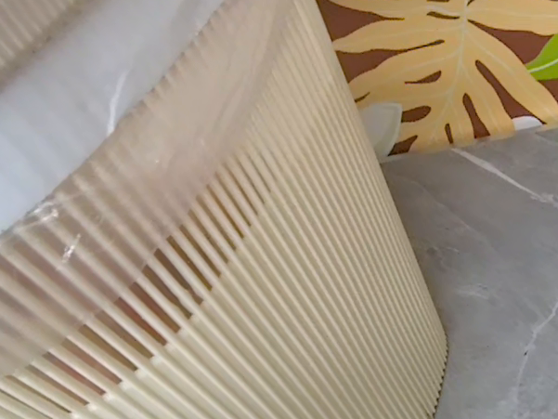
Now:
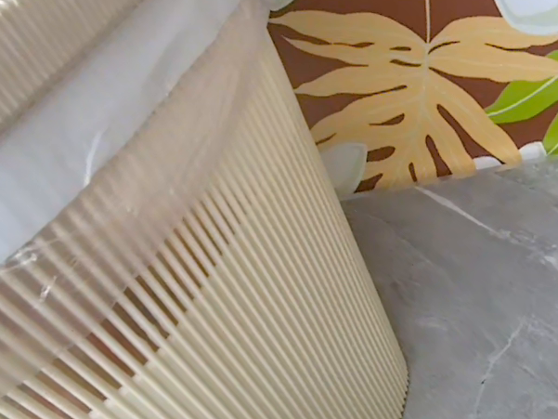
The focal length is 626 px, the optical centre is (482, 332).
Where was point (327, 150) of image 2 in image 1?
[362, 108]
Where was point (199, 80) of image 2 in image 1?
[231, 19]
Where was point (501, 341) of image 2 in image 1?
[545, 310]
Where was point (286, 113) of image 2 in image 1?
[323, 63]
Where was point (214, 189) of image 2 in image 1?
[248, 142]
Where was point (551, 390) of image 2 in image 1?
out of view
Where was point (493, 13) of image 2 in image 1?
out of view
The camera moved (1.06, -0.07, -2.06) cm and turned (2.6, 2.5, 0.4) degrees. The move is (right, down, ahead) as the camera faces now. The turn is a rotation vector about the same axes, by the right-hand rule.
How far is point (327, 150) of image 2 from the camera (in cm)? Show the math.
Match in image 1: (362, 108)
Lens distortion: small, but non-square pixels can throw off triangulation
Depth by eye ~ 60.0 cm
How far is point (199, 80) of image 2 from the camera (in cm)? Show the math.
Match in image 1: (231, 19)
Lens distortion: small, but non-square pixels can throw off triangulation
Depth by eye ~ 22.3 cm
